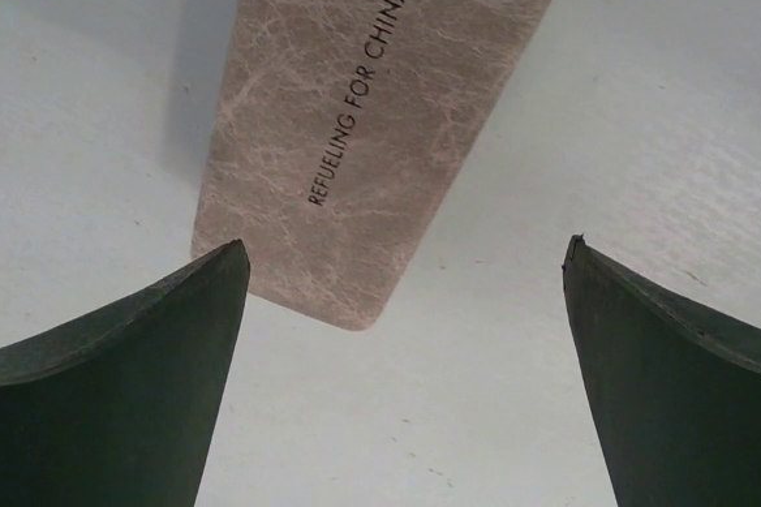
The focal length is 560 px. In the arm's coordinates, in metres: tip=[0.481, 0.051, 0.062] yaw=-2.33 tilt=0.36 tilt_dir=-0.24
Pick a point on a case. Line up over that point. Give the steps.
Case: at (400, 77)
Where the gripper would land: (411, 234)
Error right in the picture ≈ -0.003 m
Error up in the picture ≈ 0.047 m
Picture right, in the arm's axes = (cos(yaw), sin(yaw)) = (cos(-2.33), sin(-2.33)) = (-0.688, -0.725)
Picture up, in the arm's axes = (-sin(yaw), cos(yaw)) = (0.725, -0.688)
Move = error right * picture right + error up * picture up = -0.003 * (-0.688, -0.725) + 0.047 * (0.725, -0.688) = (0.036, -0.030) m
New position = tip + move = (0.481, 0.051) + (0.036, -0.030) = (0.517, 0.021) m
Distance to move = sqrt(0.036^2 + (-0.030)^2) = 0.047 m
Lined up already (within 0.02 m)? 0.047 >= 0.02, so no
